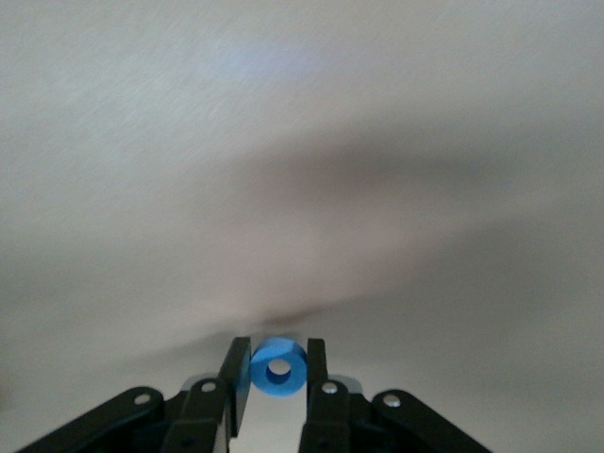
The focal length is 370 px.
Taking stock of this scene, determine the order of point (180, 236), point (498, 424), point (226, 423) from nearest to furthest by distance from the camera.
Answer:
point (226, 423) < point (180, 236) < point (498, 424)

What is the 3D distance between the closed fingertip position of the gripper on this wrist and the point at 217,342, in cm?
3.3

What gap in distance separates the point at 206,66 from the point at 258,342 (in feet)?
0.405

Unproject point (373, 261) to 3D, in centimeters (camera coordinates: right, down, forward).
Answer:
(3.1, 1.5, 16.3)

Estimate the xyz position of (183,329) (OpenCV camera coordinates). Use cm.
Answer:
(-5.8, 4.9, 17.3)

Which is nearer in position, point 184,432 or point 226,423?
point 184,432

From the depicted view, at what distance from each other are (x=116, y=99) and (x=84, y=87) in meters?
0.013

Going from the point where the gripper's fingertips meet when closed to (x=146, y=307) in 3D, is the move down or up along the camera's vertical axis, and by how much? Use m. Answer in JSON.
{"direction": "up", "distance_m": 0.023}

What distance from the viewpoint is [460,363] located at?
17.7cm

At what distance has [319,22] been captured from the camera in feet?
0.454

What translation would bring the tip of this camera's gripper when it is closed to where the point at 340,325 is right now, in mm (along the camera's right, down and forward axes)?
(28, -14, 8)

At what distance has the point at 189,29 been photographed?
139mm

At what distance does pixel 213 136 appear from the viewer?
0.491ft

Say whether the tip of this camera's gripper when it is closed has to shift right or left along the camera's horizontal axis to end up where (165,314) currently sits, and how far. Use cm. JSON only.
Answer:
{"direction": "left", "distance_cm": 5.5}

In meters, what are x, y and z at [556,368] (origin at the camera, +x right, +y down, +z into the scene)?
(0.123, 0.069, 0.177)

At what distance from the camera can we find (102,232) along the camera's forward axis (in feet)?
0.529

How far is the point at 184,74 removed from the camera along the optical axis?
0.471 feet

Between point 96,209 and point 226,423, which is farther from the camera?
point 96,209

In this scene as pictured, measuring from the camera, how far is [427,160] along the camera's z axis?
15.2 cm

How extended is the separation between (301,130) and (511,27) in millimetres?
89

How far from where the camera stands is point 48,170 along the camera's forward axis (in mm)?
154

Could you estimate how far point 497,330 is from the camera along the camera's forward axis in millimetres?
172

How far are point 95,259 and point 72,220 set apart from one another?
20 mm

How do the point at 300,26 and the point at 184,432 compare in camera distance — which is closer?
the point at 184,432

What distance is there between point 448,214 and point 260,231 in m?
0.082

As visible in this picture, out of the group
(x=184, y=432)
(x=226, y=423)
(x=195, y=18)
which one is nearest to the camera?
(x=184, y=432)

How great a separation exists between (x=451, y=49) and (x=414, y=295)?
0.104m
